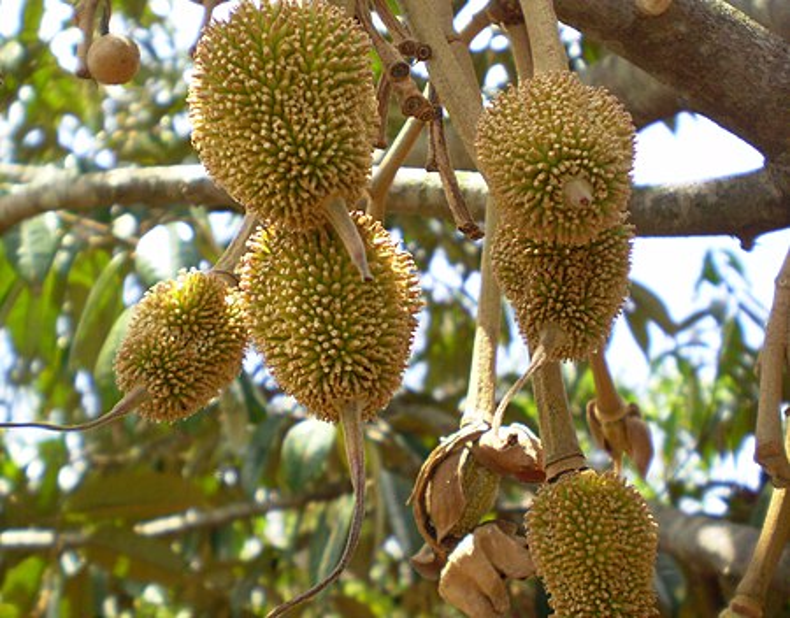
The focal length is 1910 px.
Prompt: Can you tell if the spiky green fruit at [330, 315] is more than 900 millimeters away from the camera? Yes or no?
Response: No.

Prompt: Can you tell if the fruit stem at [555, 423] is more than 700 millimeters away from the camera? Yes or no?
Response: No.

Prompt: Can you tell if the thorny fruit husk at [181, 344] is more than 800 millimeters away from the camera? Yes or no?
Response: No.

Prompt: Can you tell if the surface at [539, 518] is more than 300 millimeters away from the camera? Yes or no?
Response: Yes.

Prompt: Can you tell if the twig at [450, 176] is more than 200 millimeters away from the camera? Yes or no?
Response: Yes.

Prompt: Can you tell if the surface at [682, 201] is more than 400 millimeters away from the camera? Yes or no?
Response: Yes.

